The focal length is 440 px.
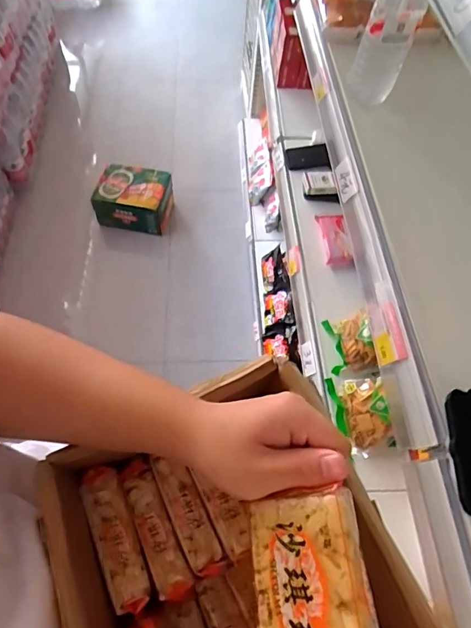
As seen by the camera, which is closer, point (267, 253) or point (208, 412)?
point (208, 412)

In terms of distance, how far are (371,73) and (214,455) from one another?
603 millimetres

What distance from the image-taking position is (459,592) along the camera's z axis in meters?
0.425

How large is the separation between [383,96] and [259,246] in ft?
3.157

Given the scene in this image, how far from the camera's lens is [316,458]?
303mm

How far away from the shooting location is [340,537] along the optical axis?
0.939 feet

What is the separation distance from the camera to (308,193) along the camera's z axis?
106.2 centimetres

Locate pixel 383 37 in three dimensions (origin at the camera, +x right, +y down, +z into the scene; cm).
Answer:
(20.1, -37.6, 56.1)

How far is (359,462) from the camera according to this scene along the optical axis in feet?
2.772

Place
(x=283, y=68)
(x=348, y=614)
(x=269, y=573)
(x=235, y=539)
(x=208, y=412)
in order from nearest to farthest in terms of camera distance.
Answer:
(x=348, y=614)
(x=269, y=573)
(x=208, y=412)
(x=235, y=539)
(x=283, y=68)

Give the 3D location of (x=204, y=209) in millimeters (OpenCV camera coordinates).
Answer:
(-139, -475, 1910)

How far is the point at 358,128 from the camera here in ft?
2.292

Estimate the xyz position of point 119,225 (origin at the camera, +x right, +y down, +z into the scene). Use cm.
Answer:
(-46.7, -36.3, 171.1)

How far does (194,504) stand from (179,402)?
15.0cm

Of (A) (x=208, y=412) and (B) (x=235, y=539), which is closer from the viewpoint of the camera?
(A) (x=208, y=412)

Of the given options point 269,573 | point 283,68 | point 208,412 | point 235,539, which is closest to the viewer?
point 269,573

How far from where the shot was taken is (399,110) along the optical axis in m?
0.669

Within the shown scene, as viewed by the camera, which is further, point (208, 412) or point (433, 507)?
point (433, 507)

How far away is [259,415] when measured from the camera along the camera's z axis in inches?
12.67

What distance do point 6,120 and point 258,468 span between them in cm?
180.9

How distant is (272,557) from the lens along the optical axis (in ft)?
0.997

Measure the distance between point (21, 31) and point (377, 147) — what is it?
1.911 m

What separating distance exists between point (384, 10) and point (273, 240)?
102.9 cm
